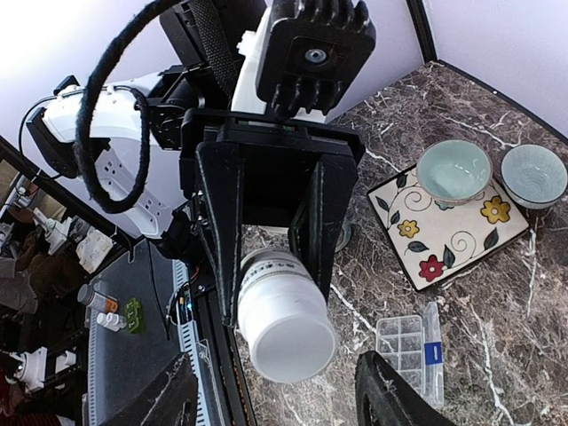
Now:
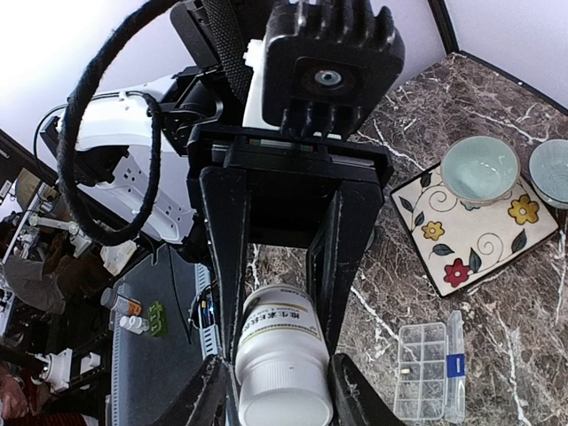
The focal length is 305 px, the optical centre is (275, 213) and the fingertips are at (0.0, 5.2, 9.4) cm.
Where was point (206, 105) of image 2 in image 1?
[189, 100]
